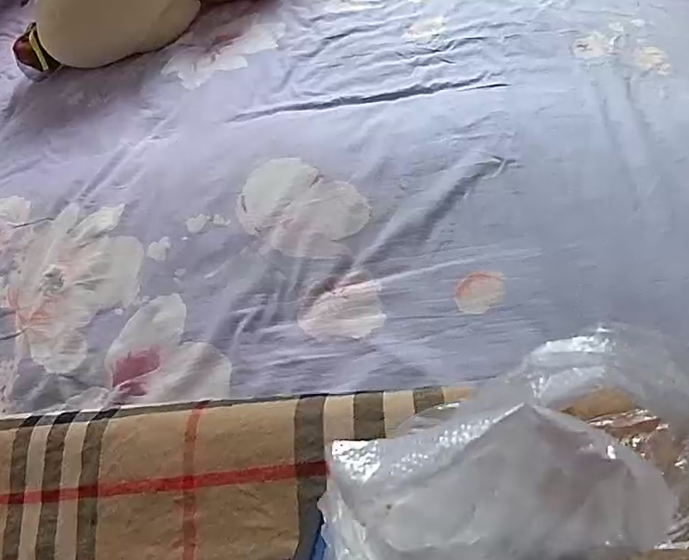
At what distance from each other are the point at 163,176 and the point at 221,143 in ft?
0.257

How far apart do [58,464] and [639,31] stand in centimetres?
86.6

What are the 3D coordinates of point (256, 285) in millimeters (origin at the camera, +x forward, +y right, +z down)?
(526, -82, 4)

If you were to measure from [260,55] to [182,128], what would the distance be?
18.3 cm

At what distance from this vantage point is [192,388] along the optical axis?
47.8 centimetres

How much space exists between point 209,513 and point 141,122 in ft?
2.378

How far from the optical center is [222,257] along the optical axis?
21.74 inches

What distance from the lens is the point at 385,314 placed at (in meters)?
0.487

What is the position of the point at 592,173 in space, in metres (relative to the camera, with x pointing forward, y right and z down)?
(0.528, 0.242, -0.113)

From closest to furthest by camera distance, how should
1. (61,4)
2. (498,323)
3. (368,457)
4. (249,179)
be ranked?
1. (368,457)
2. (498,323)
3. (249,179)
4. (61,4)

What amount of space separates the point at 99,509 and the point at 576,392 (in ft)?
0.434

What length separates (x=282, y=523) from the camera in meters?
0.132

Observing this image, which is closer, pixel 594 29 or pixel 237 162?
pixel 237 162

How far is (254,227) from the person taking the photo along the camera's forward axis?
1.850ft

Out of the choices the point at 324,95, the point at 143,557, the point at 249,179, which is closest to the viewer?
the point at 143,557

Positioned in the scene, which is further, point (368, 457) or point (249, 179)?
point (249, 179)

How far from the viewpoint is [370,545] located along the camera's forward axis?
0.086 metres

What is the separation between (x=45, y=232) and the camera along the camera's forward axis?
63.4 cm

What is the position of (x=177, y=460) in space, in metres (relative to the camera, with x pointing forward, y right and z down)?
(0.148, -0.047, 0.048)

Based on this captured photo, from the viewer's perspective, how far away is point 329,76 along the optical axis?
723 millimetres

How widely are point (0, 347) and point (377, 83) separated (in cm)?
53.8

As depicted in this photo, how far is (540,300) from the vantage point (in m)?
0.460

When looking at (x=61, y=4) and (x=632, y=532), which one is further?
(x=61, y=4)
